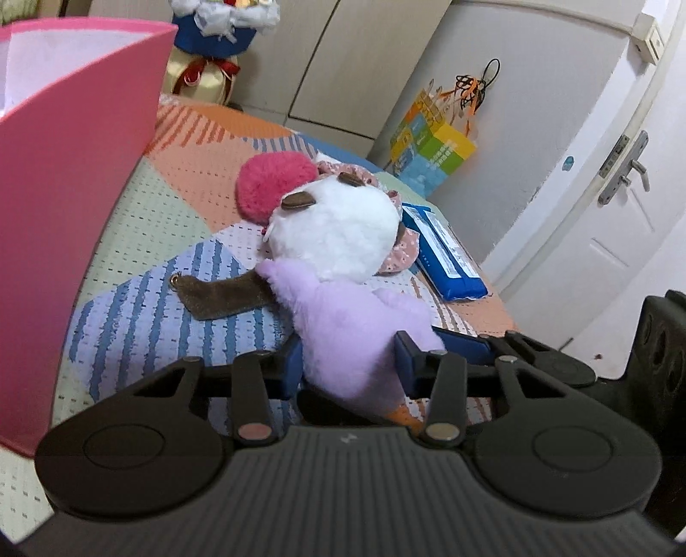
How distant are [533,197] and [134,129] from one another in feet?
2.176

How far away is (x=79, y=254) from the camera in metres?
0.119

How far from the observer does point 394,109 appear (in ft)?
3.489

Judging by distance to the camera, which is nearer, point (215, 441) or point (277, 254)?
point (215, 441)

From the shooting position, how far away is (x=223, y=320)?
162 mm

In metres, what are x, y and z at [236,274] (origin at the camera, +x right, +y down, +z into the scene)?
(-0.067, 0.006, 0.189)

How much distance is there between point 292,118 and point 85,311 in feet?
3.132

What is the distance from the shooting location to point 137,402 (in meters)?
0.060

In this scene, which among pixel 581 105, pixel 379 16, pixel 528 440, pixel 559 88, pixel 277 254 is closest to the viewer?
pixel 528 440

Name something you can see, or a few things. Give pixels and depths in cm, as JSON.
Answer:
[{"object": "patterned tabletop", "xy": [180, 205], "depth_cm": 20.7}, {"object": "plush toy", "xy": [343, 266], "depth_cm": 18.0}]

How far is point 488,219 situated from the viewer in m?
0.667

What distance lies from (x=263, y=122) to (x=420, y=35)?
0.780 metres

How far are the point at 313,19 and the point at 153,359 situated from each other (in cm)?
94.8

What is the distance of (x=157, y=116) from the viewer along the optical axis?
287 millimetres

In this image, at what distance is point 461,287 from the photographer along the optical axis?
270 millimetres

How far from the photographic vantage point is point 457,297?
10.40 inches

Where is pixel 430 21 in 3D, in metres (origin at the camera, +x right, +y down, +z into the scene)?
(0.278, -0.797, 0.802)

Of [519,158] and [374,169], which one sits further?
[519,158]
